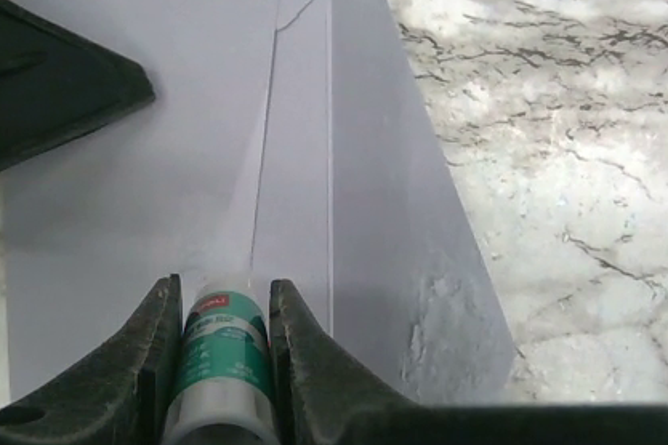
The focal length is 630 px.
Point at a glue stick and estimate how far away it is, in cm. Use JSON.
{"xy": [223, 418], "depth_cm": 9.5}
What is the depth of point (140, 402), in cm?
8.8
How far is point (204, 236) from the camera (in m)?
0.206
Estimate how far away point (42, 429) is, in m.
0.069
